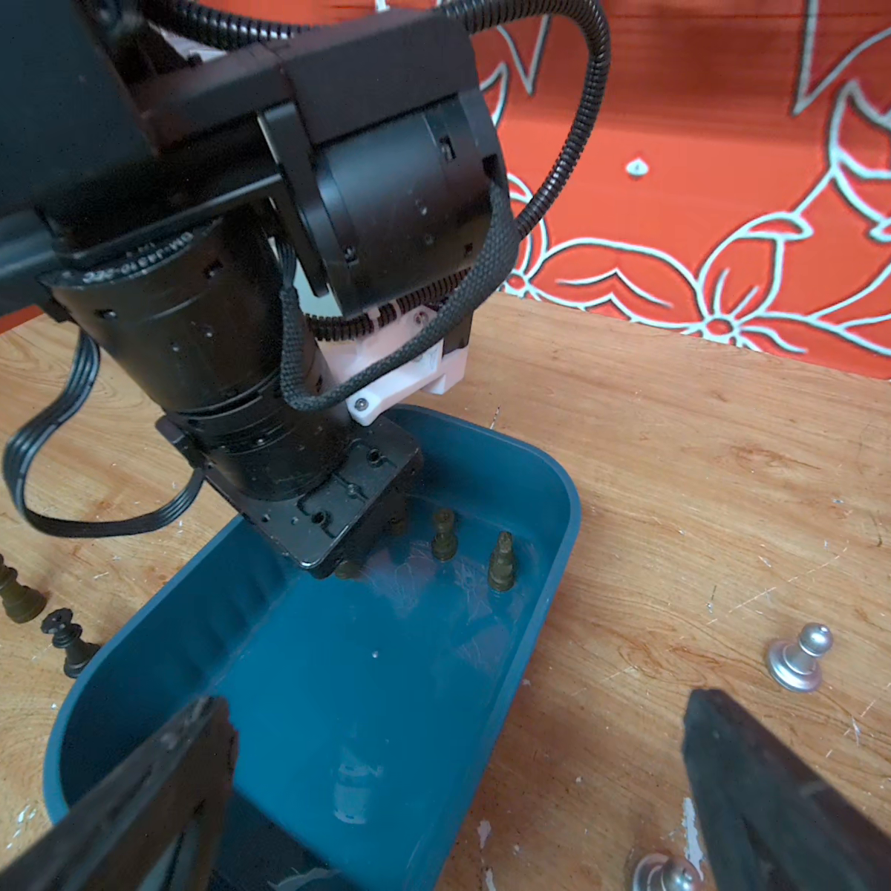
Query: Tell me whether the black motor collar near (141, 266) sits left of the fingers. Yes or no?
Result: yes
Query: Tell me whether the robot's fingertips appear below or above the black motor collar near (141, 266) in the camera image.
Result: below
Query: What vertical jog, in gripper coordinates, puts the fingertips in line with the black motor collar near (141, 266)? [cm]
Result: 6.6 cm up
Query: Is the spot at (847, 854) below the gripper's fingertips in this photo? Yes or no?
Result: yes
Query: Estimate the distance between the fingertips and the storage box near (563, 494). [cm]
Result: about 20.1 cm
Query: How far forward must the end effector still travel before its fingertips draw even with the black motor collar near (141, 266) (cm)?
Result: about 7.1 cm
